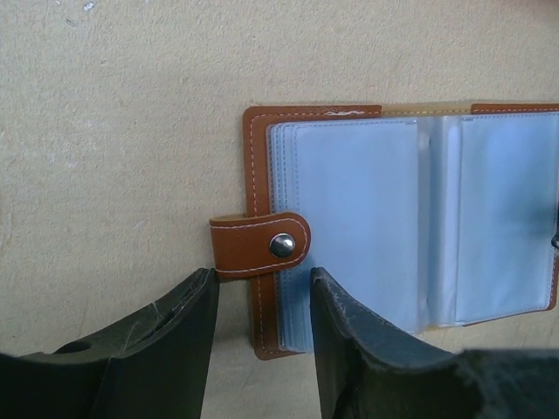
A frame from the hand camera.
From where the picture was taken, the point at (481, 113) is about 16.4 centimetres away.
From where the picture was taken, the point at (322, 355) is about 10.5 centimetres away.
From where the picture was taken, the point at (410, 39) is about 15.7 centimetres away.
